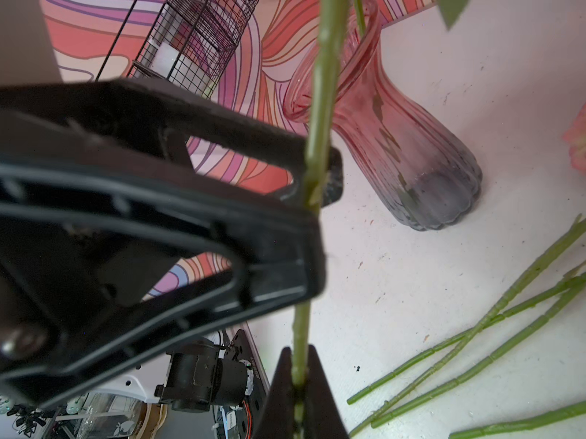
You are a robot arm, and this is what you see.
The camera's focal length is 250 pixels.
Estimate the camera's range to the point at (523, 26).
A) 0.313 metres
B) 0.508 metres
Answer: A
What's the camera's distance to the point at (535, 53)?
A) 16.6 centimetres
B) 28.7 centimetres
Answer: B
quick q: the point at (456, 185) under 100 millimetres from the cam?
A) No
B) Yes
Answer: A
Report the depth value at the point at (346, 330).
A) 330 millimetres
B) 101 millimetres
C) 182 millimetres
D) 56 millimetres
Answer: A
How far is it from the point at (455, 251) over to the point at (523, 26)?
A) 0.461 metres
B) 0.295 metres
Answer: B
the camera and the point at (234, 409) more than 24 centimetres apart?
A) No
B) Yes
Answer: B
